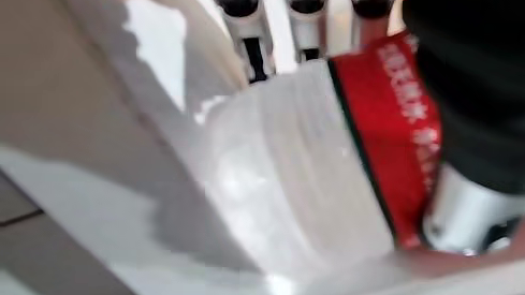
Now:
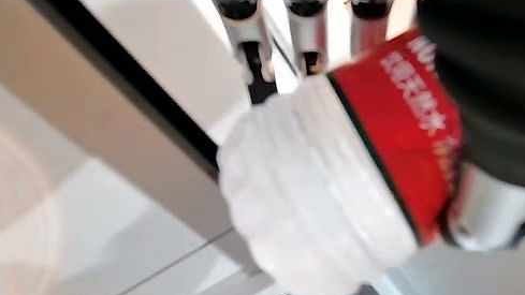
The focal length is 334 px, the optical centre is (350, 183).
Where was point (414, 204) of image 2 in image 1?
moved
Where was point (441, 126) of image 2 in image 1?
moved
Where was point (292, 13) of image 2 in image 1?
on the gripper
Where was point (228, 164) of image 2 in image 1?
moved
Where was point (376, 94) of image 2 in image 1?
moved
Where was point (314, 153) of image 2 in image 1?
moved
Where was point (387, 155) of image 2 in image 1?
moved
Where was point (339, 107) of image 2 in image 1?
moved
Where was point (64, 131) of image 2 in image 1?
out of view
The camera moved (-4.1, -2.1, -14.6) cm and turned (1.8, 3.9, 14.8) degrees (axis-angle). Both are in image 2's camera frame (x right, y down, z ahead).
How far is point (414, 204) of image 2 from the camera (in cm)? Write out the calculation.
Same point in image 1: it moved, so can't triangulate
Depth by eye ≈ 9.1 cm
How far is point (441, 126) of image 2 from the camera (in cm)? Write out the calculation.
Same point in image 1: it moved, so can't triangulate
Depth by eye ≈ 8.8 cm
